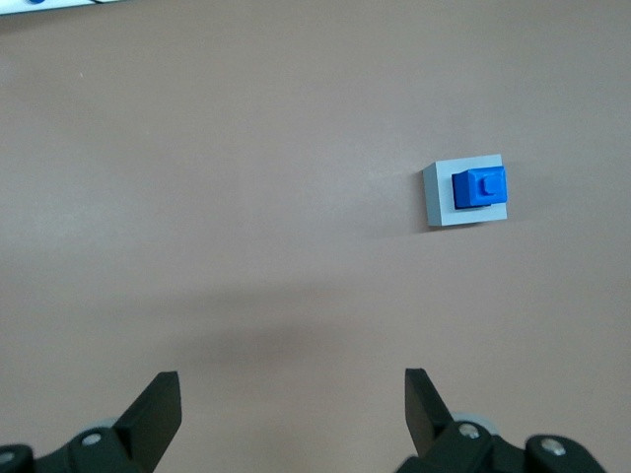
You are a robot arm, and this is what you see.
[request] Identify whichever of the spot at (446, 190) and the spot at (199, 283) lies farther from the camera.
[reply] The spot at (199, 283).
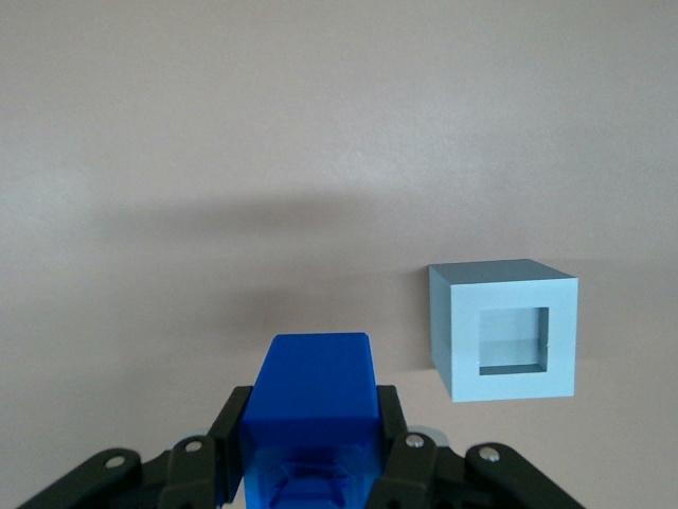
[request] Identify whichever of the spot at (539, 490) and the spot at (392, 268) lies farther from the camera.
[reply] The spot at (392, 268).
